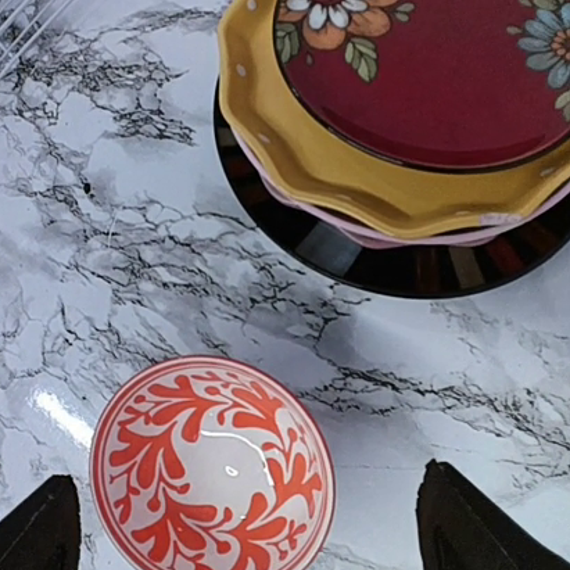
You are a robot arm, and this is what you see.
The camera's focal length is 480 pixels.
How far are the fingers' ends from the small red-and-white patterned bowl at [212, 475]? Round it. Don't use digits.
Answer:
fifteen centimetres
